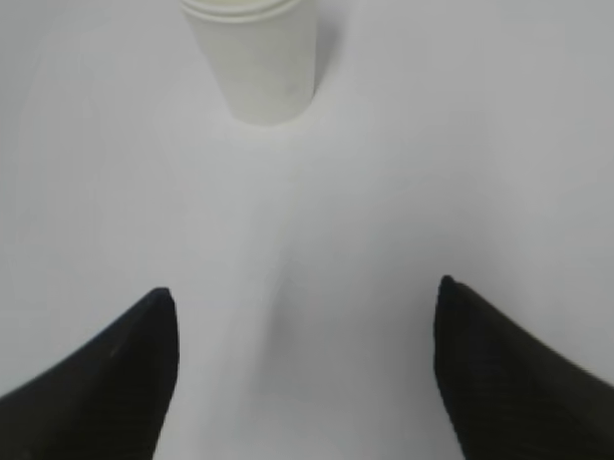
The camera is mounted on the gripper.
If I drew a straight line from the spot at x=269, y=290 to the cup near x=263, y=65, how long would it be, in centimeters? ~10.7 centimetres
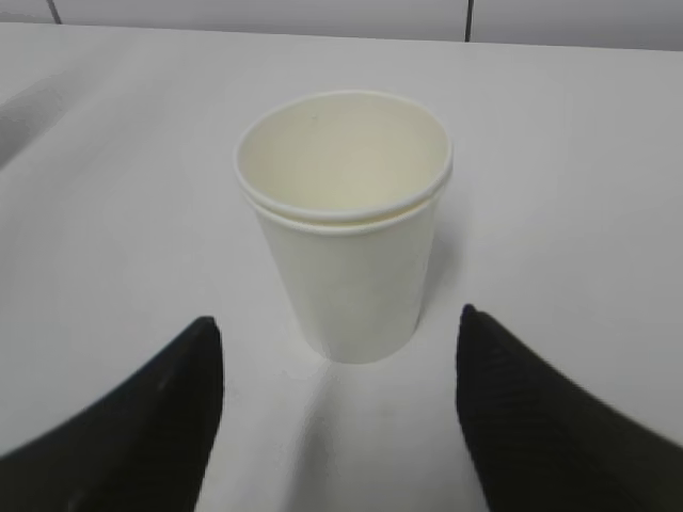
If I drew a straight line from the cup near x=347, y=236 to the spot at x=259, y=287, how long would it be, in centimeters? ~10.9 centimetres
